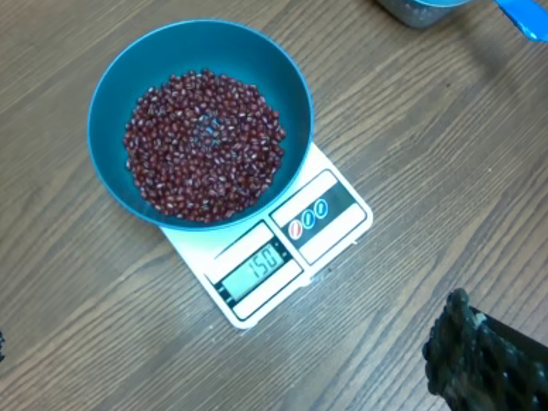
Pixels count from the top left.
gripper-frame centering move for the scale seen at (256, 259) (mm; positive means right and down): 29, 173
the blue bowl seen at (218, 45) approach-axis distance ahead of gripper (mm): 317
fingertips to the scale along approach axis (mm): 241
